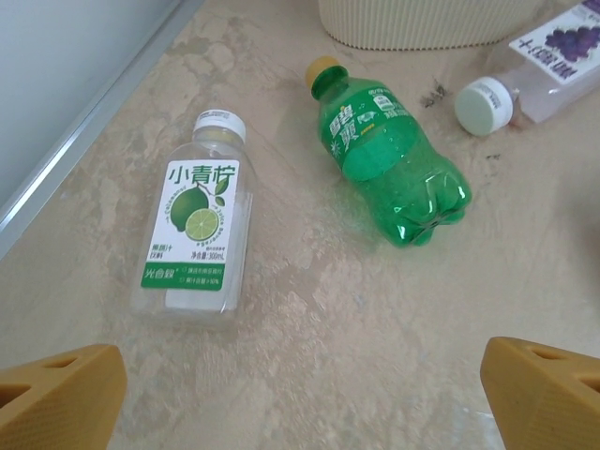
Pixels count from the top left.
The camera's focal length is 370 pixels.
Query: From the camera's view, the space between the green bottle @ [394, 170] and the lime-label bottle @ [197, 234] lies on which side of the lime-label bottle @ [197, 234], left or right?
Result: right
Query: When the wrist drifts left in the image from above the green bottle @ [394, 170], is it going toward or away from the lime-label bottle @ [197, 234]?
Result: toward
